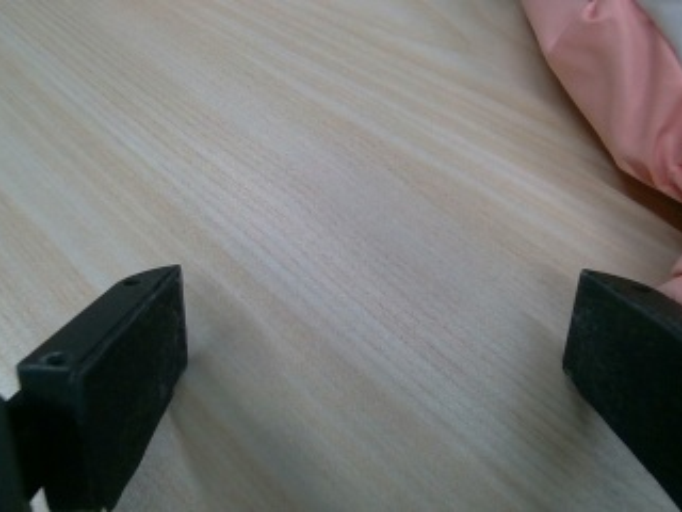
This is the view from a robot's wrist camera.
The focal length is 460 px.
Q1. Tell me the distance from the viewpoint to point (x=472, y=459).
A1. ~3.6 inches.

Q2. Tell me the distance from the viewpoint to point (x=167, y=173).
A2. ~4.9 inches.

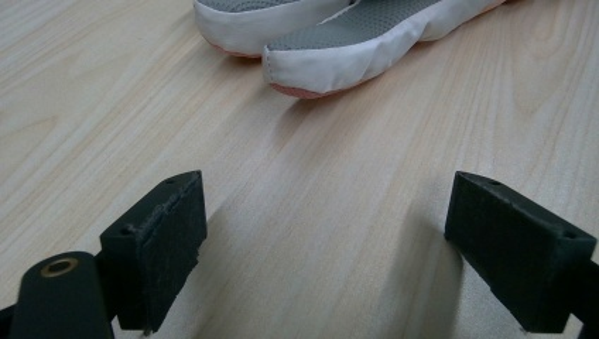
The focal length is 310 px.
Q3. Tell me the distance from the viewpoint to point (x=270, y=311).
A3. ~3.6 inches.

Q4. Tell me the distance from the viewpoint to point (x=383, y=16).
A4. ~4.6 inches.

